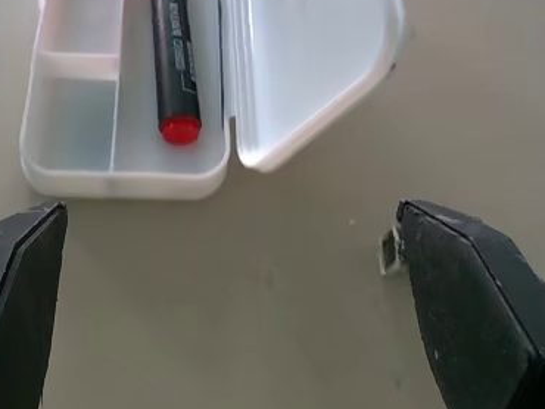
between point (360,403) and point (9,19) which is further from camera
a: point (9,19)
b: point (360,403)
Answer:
a
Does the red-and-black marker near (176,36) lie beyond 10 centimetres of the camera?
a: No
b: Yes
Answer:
b
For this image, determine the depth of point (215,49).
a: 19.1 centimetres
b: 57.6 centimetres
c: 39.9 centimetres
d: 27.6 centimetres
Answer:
d
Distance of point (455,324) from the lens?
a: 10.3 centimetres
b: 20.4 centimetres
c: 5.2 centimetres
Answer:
a
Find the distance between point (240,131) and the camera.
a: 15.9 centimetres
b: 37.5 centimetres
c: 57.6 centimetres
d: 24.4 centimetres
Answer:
d
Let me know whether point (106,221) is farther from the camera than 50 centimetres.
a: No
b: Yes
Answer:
a
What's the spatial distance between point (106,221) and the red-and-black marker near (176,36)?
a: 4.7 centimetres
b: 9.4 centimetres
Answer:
b
